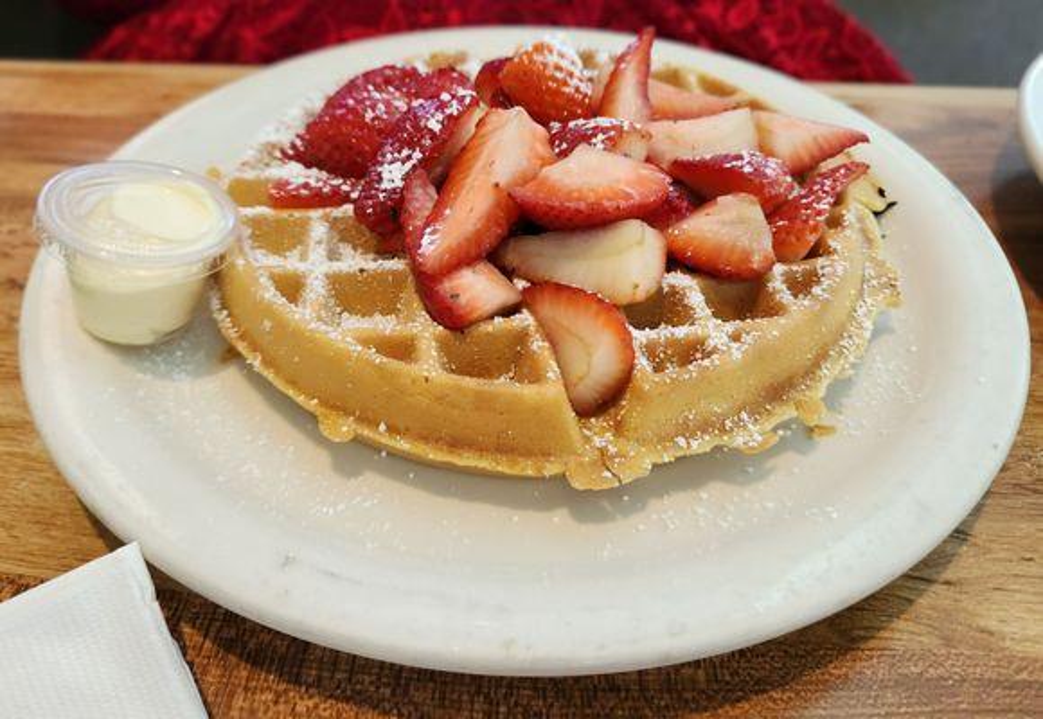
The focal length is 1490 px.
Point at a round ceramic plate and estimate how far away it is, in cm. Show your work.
Pixel: (540, 540)
Edge pixels: (58, 461), (1007, 439)
Size in pixels = sqrt((1007 - 58)**2 + (461 - 439)**2) = 949 px
Real size ~ 27.0 cm
Distance = focal length * real size / size in pixels = 1490 * 27.0 / 949 = 42.4 cm
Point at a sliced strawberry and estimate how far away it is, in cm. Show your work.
Pixel: (482, 191)
Edge pixels: (432, 274), (527, 115)
Size in pixels = sqrt((527 - 432)**2 + (274 - 115)**2) = 185 px
Real size ~ 5.4 cm
Distance = focal length * real size / size in pixels = 1490 * 5.4 / 185 = 43.5 cm
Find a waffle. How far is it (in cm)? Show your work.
Pixel: (506, 360)
Edge pixels: (220, 328), (856, 355)
Size in pixels = sqrt((856 - 220)**2 + (355 - 328)**2) = 637 px
Real size ~ 18.4 cm
Distance = focal length * real size / size in pixels = 1490 * 18.4 / 637 = 43.0 cm
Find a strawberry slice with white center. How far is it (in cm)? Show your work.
Pixel: (592, 259)
Edge pixels: (497, 256), (666, 263)
Size in pixels = sqrt((666 - 497)**2 + (263 - 256)**2) = 169 px
Real size ~ 4.9 cm
Distance = focal length * real size / size in pixels = 1490 * 4.9 / 169 = 43.2 cm
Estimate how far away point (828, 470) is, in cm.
43.7
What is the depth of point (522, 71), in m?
0.481
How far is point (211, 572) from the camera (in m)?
0.390
